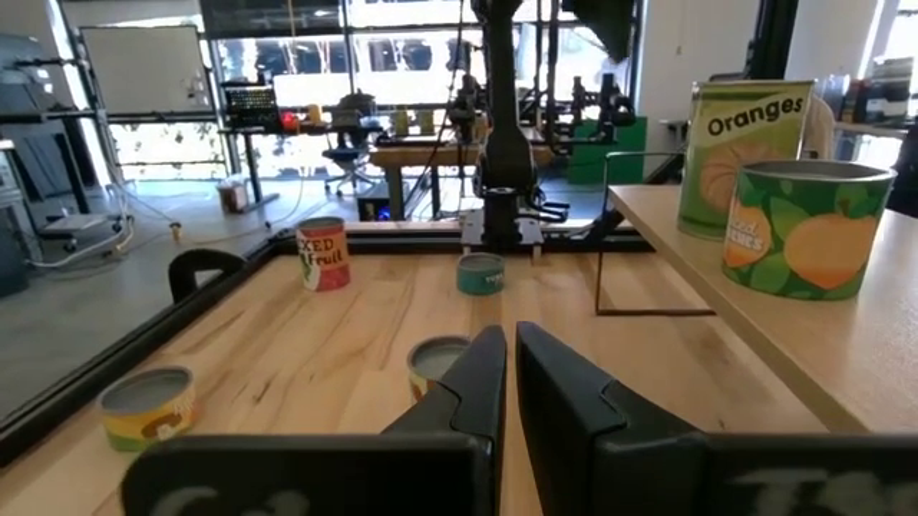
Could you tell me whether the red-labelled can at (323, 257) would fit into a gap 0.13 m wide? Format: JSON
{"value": true}

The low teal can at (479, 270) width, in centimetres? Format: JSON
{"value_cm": 6.0}

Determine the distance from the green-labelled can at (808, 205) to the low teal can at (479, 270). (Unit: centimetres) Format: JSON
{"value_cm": 40.3}

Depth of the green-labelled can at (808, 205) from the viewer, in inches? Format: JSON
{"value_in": 8.2}

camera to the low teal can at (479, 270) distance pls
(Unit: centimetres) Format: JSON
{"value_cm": 58.6}

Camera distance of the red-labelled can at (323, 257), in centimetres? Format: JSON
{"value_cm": 60.6}

